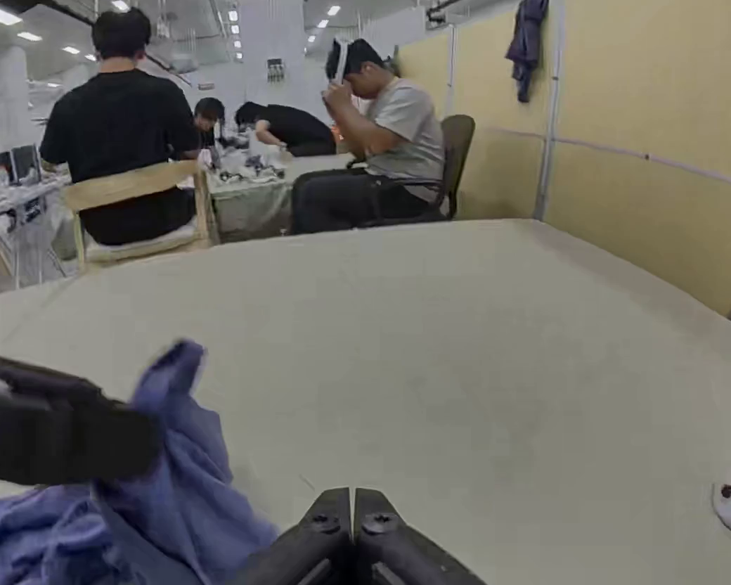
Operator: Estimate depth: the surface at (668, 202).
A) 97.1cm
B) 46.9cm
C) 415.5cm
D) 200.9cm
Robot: A) 97.1cm
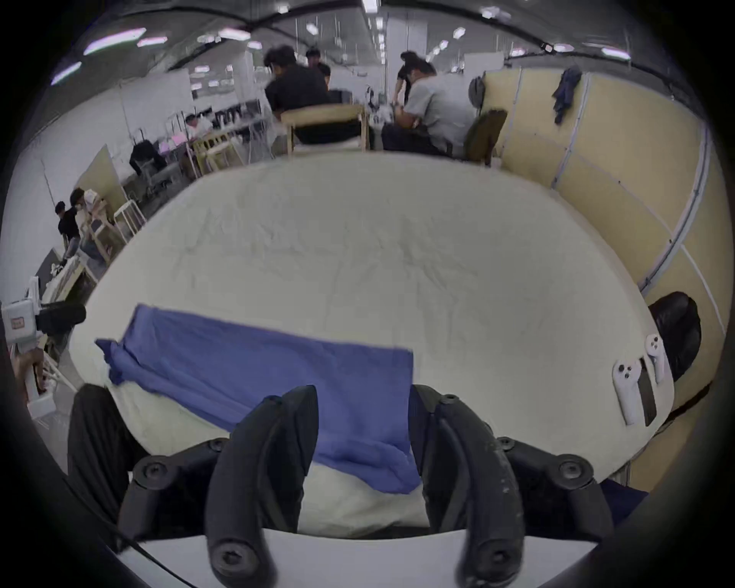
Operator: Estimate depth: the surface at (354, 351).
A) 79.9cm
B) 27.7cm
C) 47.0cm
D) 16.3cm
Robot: B) 27.7cm
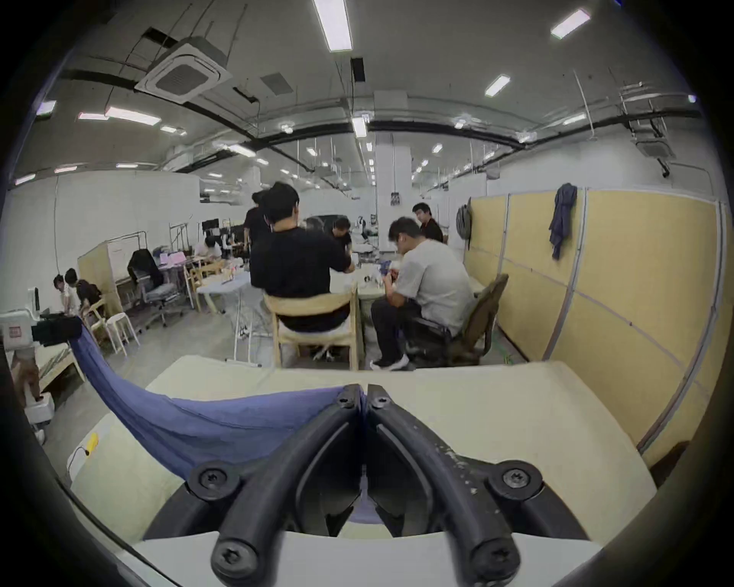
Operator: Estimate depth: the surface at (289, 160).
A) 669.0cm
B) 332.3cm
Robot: A) 669.0cm
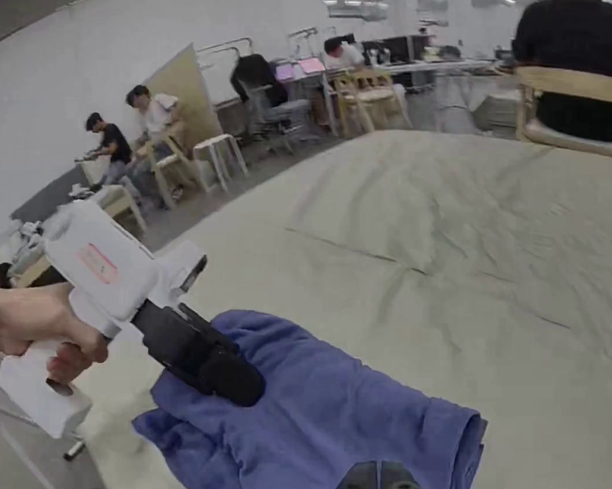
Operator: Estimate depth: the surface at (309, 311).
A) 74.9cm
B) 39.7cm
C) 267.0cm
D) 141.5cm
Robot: B) 39.7cm
